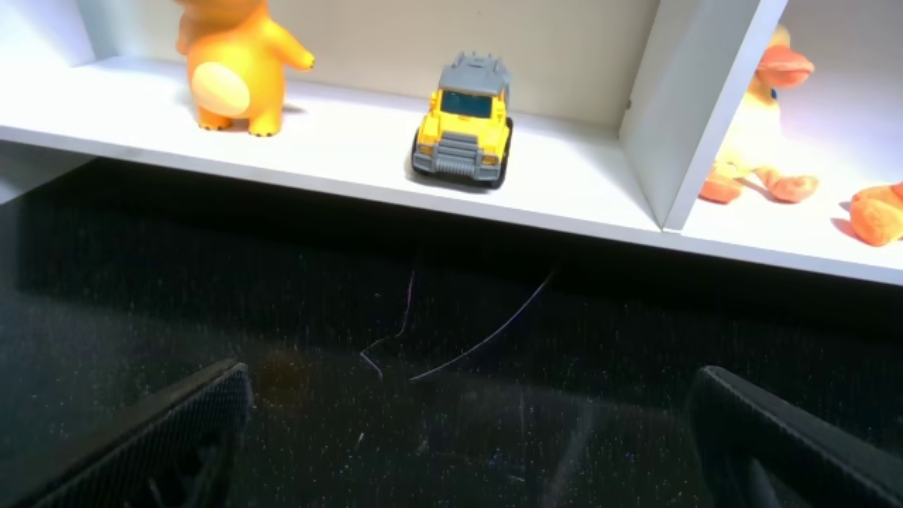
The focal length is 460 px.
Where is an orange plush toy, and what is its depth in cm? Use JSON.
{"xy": [236, 47], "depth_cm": 30.6}
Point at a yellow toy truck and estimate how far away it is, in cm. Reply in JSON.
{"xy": [462, 140], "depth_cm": 27.9}
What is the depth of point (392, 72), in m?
0.45
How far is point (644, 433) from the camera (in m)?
0.27
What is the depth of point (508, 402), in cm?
28.0
